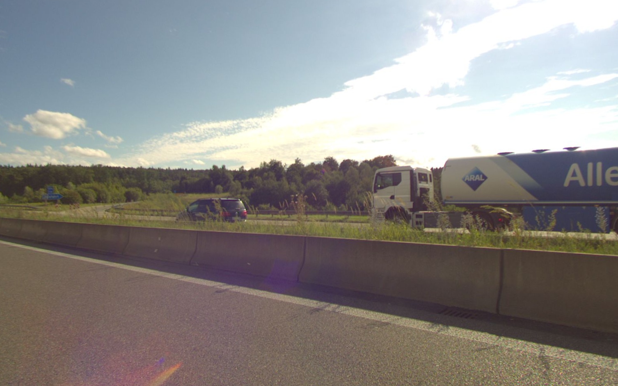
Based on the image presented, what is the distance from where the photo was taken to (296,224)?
9.98m

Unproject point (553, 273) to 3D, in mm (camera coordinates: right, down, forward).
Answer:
(3077, 987, 5288)

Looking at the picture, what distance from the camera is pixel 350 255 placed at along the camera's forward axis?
7181mm

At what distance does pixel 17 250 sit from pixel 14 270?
215 inches

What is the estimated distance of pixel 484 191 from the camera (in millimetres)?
16439

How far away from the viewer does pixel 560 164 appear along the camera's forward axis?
1493 centimetres

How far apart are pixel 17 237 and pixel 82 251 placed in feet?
25.5

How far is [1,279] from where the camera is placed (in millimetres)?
8166

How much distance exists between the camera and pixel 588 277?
5057mm

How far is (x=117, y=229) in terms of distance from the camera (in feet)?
41.5

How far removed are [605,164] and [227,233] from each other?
12.8 meters

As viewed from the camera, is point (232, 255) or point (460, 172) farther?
point (460, 172)

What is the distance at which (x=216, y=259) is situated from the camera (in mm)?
9339

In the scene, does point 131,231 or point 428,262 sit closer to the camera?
point 428,262

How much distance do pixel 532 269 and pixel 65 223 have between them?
1589 cm

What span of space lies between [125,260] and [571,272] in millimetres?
10209

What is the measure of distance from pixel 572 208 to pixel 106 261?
15365 millimetres

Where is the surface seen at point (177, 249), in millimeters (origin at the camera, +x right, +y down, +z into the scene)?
(-3443, 1417, 10513)

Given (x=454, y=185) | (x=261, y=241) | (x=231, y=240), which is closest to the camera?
(x=261, y=241)

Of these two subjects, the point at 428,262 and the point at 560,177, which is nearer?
the point at 428,262

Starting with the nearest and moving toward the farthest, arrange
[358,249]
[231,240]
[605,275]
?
[605,275] < [358,249] < [231,240]

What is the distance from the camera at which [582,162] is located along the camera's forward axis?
14.6 metres

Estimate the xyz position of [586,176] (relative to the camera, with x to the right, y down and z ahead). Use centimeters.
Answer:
(945, -55, 1437)
